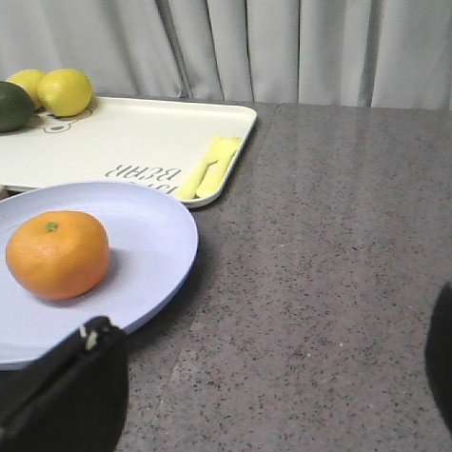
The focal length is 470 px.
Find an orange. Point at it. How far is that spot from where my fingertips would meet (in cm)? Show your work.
Where the fingertips would meet: at (275, 345), depth ~ 11.7 cm
Orange: at (58, 251), depth ~ 34.8 cm
Forward = object depth - fingertip depth = 34.8 - 11.7 = 23.1 cm
Right of the fingertips ~ -15.4 cm
Down from the fingertips ~ -0.7 cm
Straight-line distance = sqrt(forward**2 + right**2 + down**2) = sqrt(23.1**2 + (-15.4)**2 + (-0.7)**2) = 27.8 cm
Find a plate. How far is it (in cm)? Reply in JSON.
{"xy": [11, 325], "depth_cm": 35.8}
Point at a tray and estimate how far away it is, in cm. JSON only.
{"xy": [148, 143], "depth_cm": 61.6}
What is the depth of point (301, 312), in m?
0.368
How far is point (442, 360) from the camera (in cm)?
10.6
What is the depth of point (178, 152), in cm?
59.1
